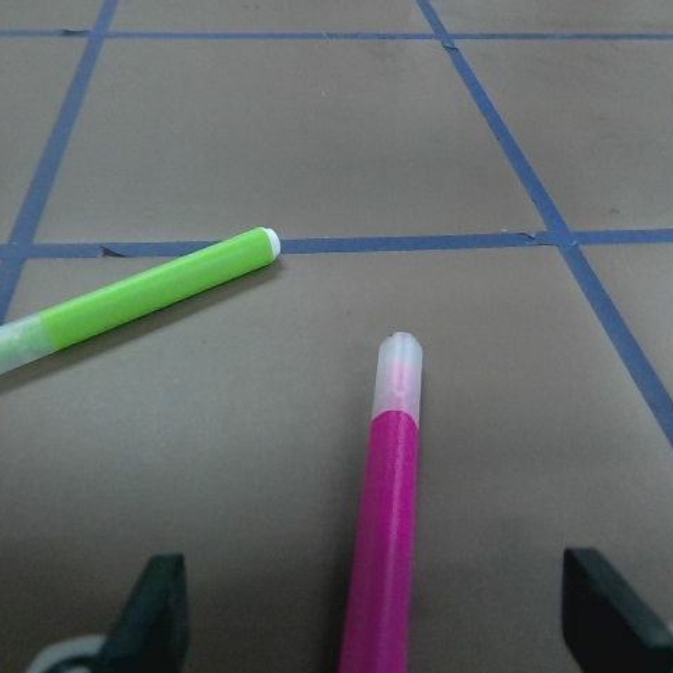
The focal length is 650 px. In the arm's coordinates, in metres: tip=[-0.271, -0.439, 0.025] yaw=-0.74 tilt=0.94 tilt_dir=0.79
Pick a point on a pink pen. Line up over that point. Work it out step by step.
Pink pen: pixel (373, 648)
Where the gripper would land: (367, 589)
Error right in the picture ≈ 0.001 m
Error up in the picture ≈ -0.015 m
Picture right, in the arm's axes = (cos(yaw), sin(yaw)) = (cos(-0.74), sin(-0.74)) = (0.738, -0.674)
Picture up, in the arm's axes = (-sin(yaw), cos(yaw)) = (0.674, 0.738)
Move = error right × picture right + error up × picture up = 0.001 × (0.738, -0.674) + (-0.015) × (0.674, 0.738) = (-0.009, -0.012) m
Target = tip + move = (-0.271, -0.439) + (-0.009, -0.012) = (-0.280, -0.451) m
Distance to move = √((-0.009)² + (-0.012)²) = 0.015 m
Lined up before moving (within 0.02 m)? 0.015 < 0.02, so yes
